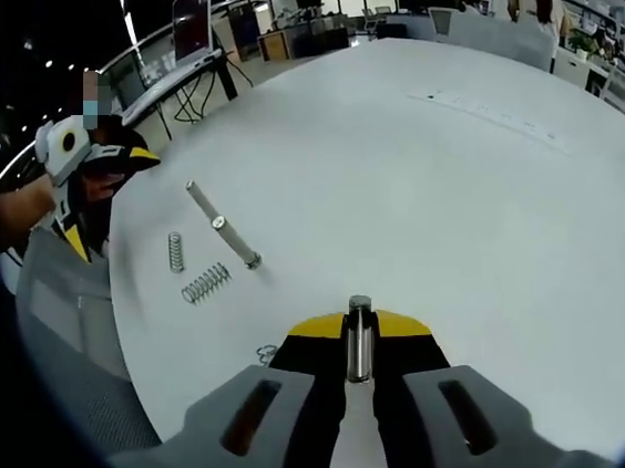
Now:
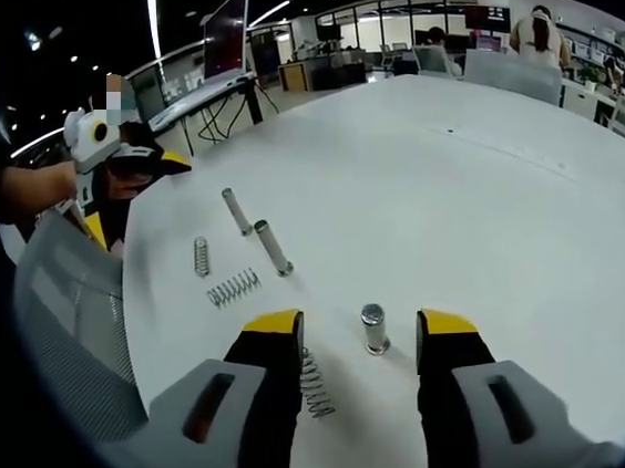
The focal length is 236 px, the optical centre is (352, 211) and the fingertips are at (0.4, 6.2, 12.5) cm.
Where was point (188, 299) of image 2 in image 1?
[168, 297]
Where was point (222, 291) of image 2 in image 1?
[196, 288]
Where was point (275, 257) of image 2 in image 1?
[240, 250]
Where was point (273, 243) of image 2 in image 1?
[235, 238]
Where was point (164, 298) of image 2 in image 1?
[148, 296]
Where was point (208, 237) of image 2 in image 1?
[182, 231]
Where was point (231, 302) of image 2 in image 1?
[205, 298]
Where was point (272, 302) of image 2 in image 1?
[244, 296]
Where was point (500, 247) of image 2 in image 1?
[486, 228]
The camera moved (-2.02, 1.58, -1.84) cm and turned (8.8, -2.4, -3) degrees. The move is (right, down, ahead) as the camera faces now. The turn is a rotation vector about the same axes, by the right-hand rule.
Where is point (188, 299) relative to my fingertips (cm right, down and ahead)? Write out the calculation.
Match in image 1: (168, 297)
Lens distortion: too large to triangulate
Estimated depth ~ 18.5 cm
Right of the camera ~ -16.7 cm
Down from the camera ~ 9.0 cm
From the fingertips = (right, down, depth) - fingertips = (-16.7, 9.0, 18.5) - (0.4, 6.2, 12.5) = (-17.1, 2.8, 6.0) cm
Between the fingers? no
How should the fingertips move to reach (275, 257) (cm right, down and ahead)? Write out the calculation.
Match in image 1: (240, 250)
Lens distortion: too large to triangulate
Estimated depth ~ 18.6 cm
Right of the camera ~ -6.4 cm
Down from the camera ~ 3.9 cm
From the fingertips = (right, down, depth) - fingertips = (-6.4, 3.9, 18.6) - (0.4, 6.2, 12.5) = (-6.8, -2.3, 6.1) cm
Between the fingers? no
